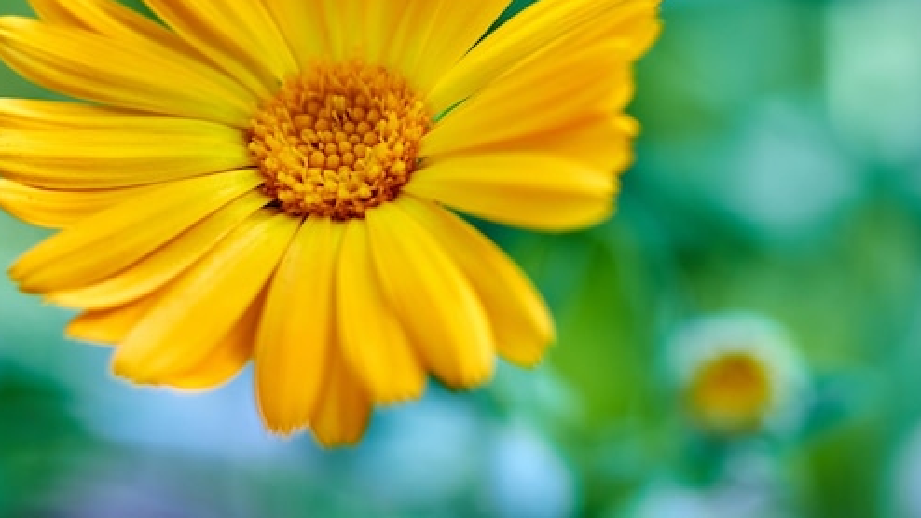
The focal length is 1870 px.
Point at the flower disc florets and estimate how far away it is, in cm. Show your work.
Pixel: (338, 140)
Edge pixels: (263, 174), (424, 103)
Span in pixels = √((424 - 263)² + (174 - 103)²) = 176 px
True span ≈ 1.6 cm
Depth = focal length · true span / span in pixels = 1870 · 1.6 / 176 = 17.0 cm
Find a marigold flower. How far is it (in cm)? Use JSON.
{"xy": [319, 109], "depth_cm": 16.9}
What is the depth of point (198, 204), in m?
0.165
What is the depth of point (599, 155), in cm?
14.2
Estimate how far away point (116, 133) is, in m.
0.167
